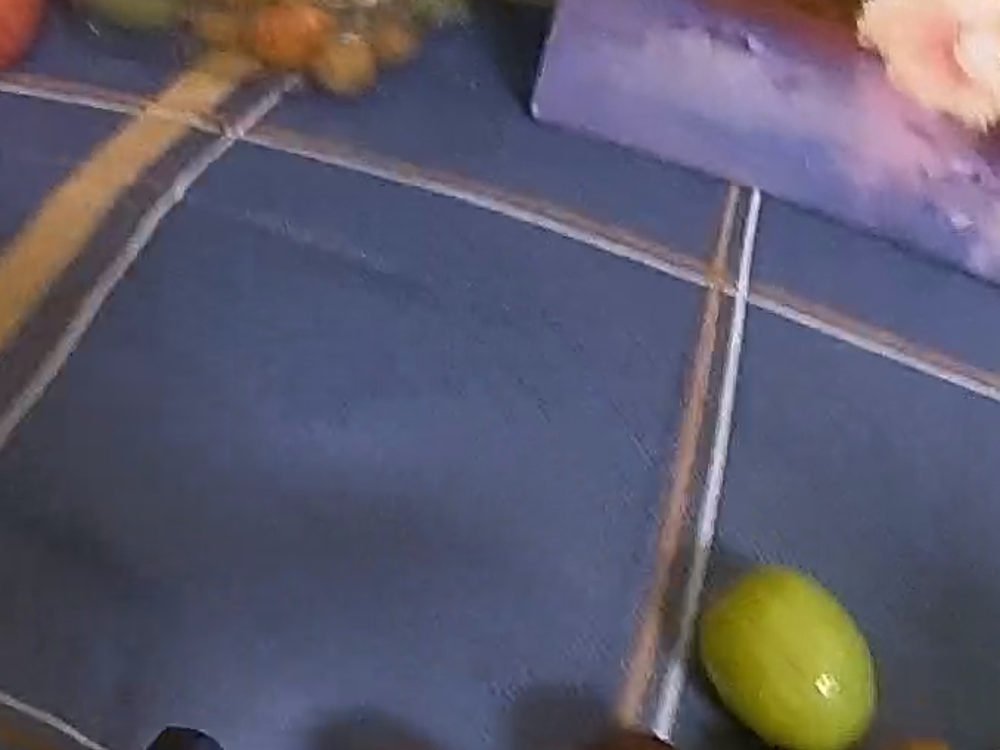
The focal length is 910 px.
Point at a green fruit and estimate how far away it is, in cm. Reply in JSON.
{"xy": [786, 659], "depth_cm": 20.7}
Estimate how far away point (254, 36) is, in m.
0.322
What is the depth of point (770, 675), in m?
0.207
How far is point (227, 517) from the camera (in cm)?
22.3
